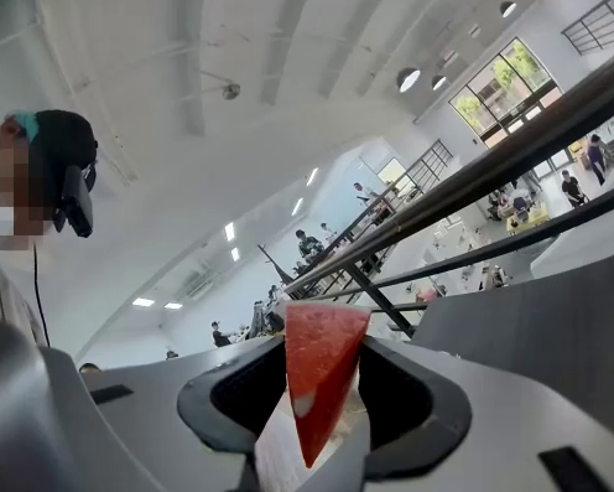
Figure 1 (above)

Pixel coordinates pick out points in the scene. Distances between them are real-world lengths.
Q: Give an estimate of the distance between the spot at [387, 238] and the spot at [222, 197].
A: around 254 centimeters
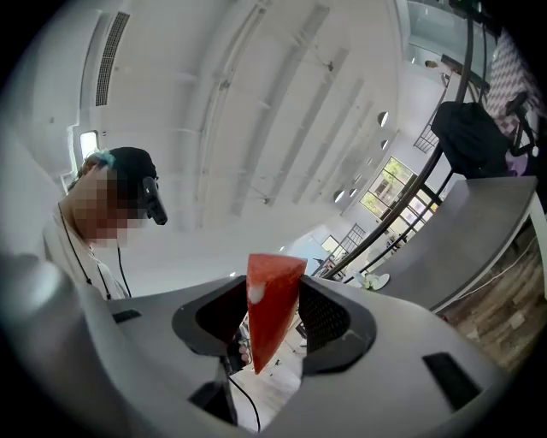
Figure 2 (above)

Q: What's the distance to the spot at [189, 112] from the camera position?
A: around 133 centimeters
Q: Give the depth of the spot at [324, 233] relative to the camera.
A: around 637 centimeters
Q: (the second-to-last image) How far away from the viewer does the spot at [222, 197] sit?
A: around 254 centimeters
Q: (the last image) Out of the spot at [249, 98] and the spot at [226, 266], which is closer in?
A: the spot at [249, 98]
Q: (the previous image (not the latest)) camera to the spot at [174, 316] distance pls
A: around 614 centimeters
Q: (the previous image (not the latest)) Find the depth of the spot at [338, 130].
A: around 368 centimeters
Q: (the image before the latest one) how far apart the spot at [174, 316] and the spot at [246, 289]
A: around 299 centimeters
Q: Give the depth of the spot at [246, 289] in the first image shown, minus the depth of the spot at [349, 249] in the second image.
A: 180 centimeters
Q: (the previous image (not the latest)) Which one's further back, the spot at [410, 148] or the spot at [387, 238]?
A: the spot at [410, 148]
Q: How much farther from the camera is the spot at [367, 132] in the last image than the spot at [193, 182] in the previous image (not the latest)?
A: 220 centimeters
